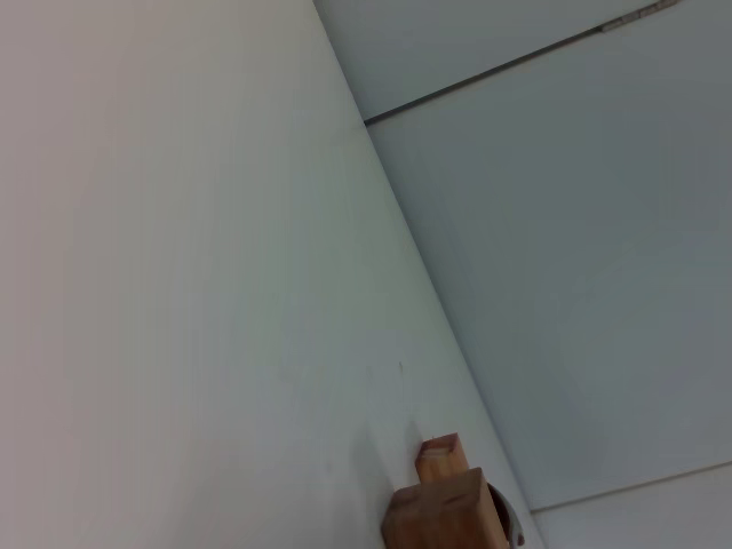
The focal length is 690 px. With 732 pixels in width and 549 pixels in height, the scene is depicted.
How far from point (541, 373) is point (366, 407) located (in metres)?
0.370

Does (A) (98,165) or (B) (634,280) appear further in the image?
(B) (634,280)

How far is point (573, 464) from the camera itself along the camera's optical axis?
2.032 feet

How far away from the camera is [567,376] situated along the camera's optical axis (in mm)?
567

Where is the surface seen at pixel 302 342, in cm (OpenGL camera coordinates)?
(-1.5, -1.8, -18.7)

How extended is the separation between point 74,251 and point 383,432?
15.5 cm

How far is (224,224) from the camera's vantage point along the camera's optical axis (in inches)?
6.39

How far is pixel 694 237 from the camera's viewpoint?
0.499 metres

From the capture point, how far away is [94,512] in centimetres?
8.8

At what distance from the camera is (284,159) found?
233mm

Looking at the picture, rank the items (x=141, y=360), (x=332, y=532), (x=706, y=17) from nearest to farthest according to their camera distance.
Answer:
(x=141, y=360) < (x=332, y=532) < (x=706, y=17)

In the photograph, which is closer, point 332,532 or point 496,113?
point 332,532

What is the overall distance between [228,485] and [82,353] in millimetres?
40

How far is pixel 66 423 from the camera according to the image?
89 mm

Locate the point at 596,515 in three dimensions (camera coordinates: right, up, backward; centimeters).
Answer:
(22.0, -22.0, -65.1)

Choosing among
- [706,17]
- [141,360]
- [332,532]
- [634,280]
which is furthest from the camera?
[634,280]

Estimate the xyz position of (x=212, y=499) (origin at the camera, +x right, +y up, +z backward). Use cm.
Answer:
(-2.4, -3.7, -11.6)

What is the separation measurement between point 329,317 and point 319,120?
5.03 inches

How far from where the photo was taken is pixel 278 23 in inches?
11.83

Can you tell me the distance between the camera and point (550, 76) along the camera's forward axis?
0.442 meters

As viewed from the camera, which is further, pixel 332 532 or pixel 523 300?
pixel 523 300

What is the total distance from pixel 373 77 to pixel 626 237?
21.4 cm

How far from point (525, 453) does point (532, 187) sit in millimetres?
256
